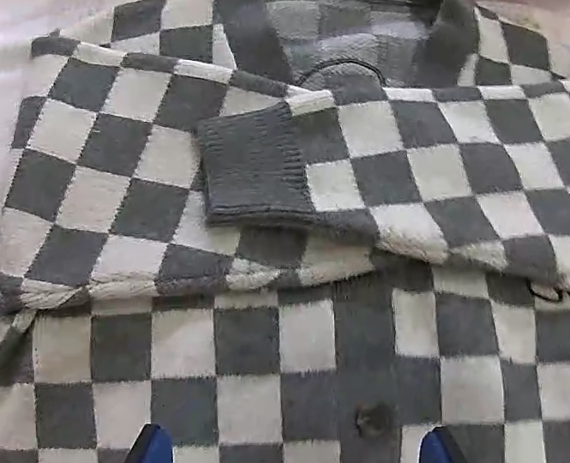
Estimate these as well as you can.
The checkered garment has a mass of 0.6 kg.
<question>Quick one: depth of the grey ribbed cuff at (253, 166)? Round it.</question>
<answer>roughly 38 cm</answer>
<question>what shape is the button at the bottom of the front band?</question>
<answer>Round</answer>
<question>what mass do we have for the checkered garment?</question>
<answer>0.6 kg</answer>
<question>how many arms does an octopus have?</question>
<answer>Eight arms</answer>
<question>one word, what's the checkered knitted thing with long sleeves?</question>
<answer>Cardigan</answer>
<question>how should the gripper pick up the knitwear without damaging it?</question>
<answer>Pinch a thick fold gently and lift slowly so the knit doesn't snag or stretch.</answer>
